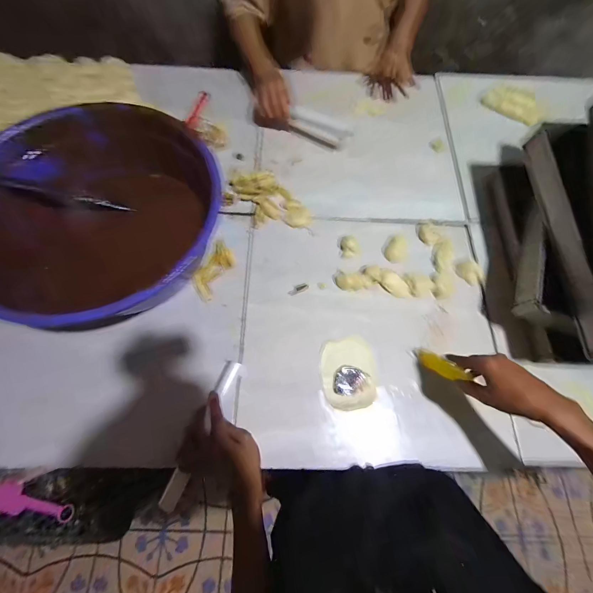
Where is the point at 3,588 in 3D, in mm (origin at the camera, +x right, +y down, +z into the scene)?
(-1137, 1133, 1065)

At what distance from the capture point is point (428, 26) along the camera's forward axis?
103.9 cm

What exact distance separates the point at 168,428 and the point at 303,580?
29.1 centimetres

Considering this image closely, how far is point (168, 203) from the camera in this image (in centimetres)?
70.1

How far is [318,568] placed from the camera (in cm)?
37.3

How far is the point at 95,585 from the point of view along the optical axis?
3.520 ft

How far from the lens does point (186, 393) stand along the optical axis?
497 mm

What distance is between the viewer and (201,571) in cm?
112.7

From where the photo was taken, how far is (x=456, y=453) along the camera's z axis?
0.473 m

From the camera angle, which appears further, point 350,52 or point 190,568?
point 190,568

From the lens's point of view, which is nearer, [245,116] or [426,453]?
[426,453]

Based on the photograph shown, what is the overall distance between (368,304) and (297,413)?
24.8 cm

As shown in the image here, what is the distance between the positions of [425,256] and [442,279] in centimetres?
6.3

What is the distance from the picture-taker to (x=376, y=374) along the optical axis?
0.513 meters

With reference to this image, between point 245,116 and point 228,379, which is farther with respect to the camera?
point 245,116

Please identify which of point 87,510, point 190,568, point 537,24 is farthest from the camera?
point 190,568

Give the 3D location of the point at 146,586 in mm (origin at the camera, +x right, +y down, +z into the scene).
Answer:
(-594, 1146, 1086)

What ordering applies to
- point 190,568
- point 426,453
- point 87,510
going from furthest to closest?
1. point 190,568
2. point 87,510
3. point 426,453

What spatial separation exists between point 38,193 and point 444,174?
884 mm

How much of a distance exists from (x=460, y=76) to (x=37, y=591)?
7.690ft

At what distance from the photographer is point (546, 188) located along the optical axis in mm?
509

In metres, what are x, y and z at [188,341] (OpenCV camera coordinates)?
(-0.206, 0.086, 0.524)

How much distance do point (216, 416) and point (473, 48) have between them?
1.489 metres
